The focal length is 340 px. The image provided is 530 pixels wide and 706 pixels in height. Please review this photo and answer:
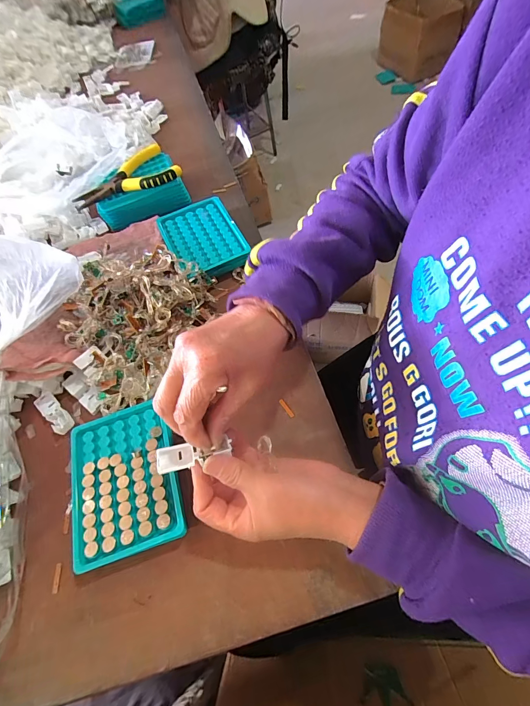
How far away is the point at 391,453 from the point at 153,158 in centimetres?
54.4

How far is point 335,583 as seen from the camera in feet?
0.855

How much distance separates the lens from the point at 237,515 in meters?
0.255

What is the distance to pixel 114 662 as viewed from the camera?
0.845 ft

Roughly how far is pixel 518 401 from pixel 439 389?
0.055 meters

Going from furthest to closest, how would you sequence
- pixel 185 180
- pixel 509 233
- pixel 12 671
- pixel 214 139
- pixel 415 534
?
pixel 214 139 > pixel 185 180 > pixel 12 671 > pixel 415 534 > pixel 509 233

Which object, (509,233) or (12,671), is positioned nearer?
(509,233)

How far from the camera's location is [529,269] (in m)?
0.170

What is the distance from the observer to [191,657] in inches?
9.96

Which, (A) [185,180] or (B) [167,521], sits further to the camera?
(A) [185,180]

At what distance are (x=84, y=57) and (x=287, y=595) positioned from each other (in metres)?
1.230

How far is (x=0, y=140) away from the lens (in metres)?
0.643

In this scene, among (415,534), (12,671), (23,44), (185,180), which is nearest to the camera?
(415,534)

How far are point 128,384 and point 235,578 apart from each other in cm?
20.7

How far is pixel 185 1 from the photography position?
1.226m

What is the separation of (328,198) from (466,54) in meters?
0.143

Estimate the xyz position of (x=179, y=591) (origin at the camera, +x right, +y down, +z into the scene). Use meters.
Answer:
(-0.070, 0.196, 0.275)

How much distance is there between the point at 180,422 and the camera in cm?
22.7

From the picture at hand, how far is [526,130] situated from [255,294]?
0.598 feet

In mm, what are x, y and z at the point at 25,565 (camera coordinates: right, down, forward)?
(-211, 188, 299)

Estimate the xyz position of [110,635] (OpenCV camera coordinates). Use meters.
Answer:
(-0.122, 0.224, 0.266)

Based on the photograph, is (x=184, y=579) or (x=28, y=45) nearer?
(x=184, y=579)

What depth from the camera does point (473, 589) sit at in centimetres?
20.5
